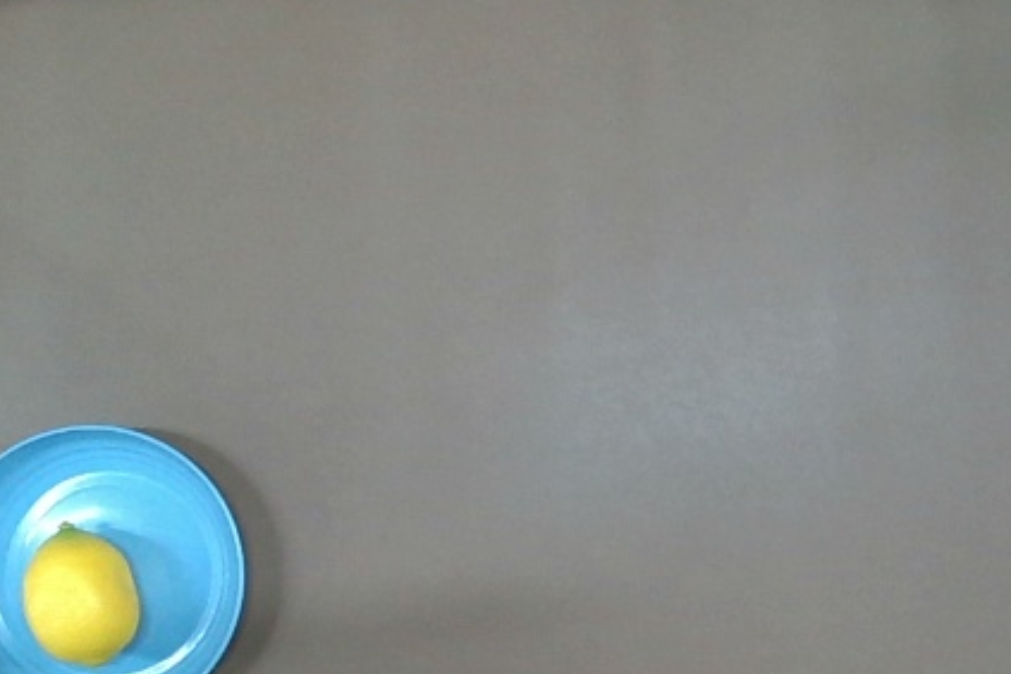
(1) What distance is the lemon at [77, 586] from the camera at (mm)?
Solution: 564 millimetres
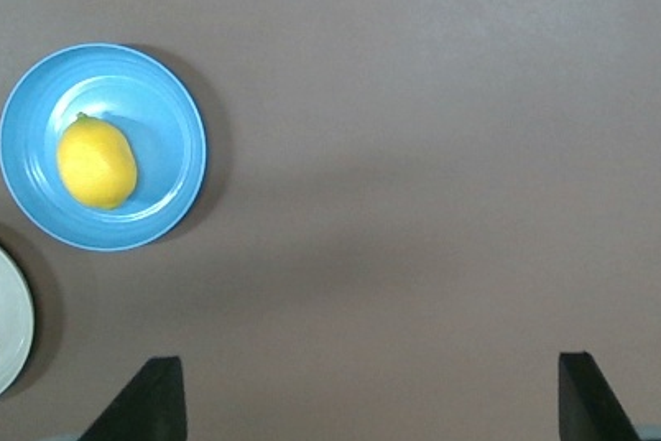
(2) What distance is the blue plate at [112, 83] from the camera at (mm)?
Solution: 609 millimetres
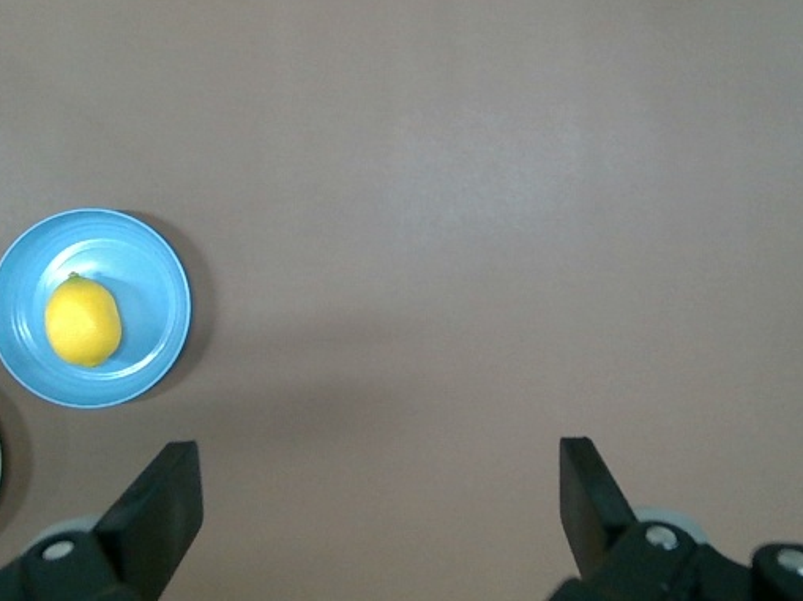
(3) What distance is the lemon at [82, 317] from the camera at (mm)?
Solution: 565 millimetres
